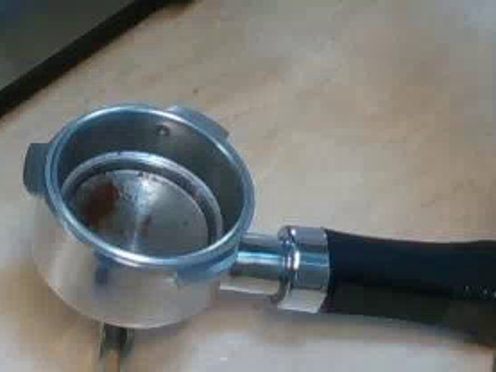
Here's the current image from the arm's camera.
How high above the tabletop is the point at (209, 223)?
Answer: It's 0.045 m up.
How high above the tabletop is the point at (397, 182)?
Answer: It's 0.000 m up.
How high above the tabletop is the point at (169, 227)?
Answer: It's 0.044 m up.
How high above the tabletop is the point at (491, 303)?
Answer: Its height is 0.026 m.
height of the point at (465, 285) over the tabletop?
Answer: Its height is 0.029 m.
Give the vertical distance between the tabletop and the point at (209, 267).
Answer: Its height is 0.062 m.
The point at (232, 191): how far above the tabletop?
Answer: It's 0.056 m up.
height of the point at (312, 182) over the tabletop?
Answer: It's 0.000 m up.
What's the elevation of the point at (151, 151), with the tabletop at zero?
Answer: Its height is 0.051 m.
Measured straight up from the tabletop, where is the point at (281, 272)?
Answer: Its height is 0.032 m.
